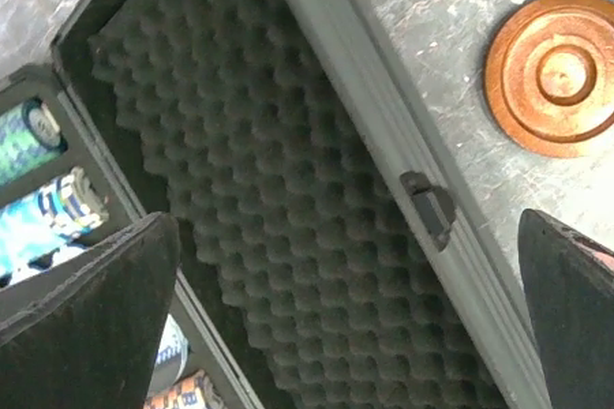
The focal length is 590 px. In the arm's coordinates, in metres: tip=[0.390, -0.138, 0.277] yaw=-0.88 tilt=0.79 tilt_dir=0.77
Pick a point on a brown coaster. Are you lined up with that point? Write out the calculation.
Brown coaster: pixel (566, 67)
Where the gripper would land if lowered straight down: (368, 166)
Offset right in the picture ≈ 0.125 m
Offset up in the picture ≈ 0.048 m
Picture right, in the arm's axes = (cos(yaw), sin(yaw)) = (cos(-0.88), sin(-0.88)) = (0.637, -0.771)
Picture up, in the arm's axes = (-sin(yaw), cos(yaw)) = (0.771, 0.637)
Move = offset right × picture right + offset up × picture up = 0.125 × (0.637, -0.771) + 0.048 × (0.771, 0.637) = (0.117, -0.066) m
Goal = tip + move = (0.390, -0.138) + (0.117, -0.066) = (0.507, -0.204) m
Distance to move = √(0.117² + (-0.066)²) = 0.134 m
Lined up (within 0.02 m)? 0.134 ≥ 0.02, so no
